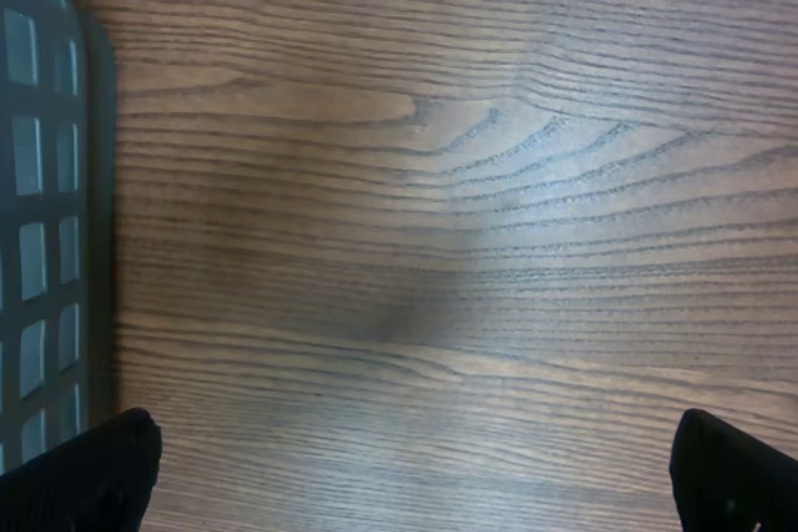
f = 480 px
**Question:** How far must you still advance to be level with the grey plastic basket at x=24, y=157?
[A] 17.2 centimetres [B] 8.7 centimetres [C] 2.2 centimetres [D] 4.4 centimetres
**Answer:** B

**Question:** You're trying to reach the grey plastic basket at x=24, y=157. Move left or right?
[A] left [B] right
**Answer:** A

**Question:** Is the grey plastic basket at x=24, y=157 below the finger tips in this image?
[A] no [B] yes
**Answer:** A

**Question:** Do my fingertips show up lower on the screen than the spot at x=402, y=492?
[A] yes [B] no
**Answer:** B

